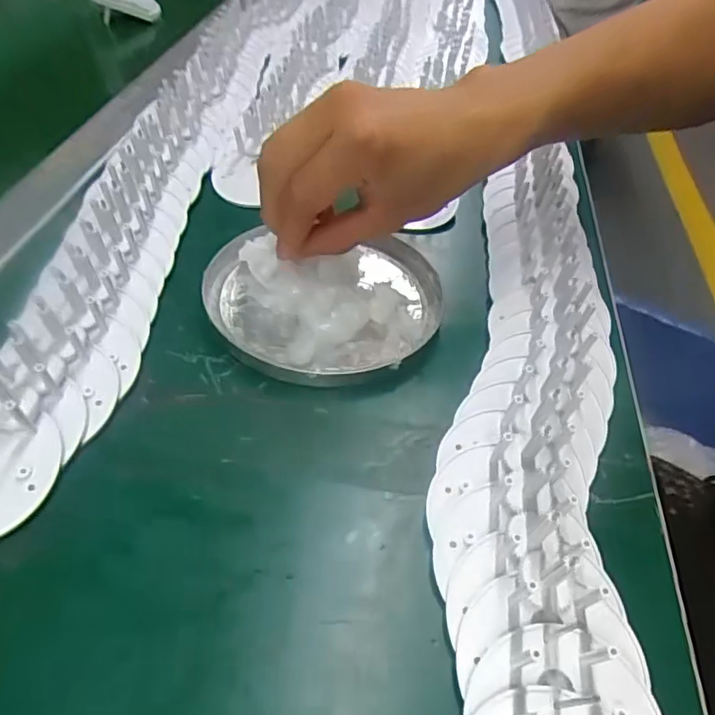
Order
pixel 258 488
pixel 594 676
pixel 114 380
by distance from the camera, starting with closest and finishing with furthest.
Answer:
pixel 594 676 → pixel 258 488 → pixel 114 380

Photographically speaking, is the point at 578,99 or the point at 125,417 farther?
the point at 578,99

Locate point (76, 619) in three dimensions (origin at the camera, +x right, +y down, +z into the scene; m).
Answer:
(-0.098, 0.091, 0.203)

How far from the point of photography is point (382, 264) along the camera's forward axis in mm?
350

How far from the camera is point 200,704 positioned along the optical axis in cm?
19.0

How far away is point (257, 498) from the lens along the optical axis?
23.8 centimetres

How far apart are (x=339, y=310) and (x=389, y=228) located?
5.1 cm

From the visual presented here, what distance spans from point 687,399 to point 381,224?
0.971m

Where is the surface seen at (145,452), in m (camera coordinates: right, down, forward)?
(-0.090, 0.040, 0.247)

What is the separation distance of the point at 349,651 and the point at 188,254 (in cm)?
23.0

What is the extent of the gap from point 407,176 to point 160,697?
0.225m

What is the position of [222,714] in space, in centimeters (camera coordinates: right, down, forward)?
(-4.4, 11.6, 18.9)

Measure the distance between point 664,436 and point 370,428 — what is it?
3.333ft

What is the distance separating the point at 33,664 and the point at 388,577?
0.407 feet

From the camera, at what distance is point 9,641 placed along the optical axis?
0.196 metres

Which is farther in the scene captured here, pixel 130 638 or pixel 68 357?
pixel 68 357

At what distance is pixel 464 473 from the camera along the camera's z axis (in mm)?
241

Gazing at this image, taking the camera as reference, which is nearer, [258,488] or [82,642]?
[82,642]

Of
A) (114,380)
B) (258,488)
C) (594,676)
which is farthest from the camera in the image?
(114,380)

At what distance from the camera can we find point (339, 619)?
21.1 cm

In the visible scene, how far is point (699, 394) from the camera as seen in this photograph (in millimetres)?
1041

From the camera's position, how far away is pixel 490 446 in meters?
0.248

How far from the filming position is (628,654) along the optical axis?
0.196 meters
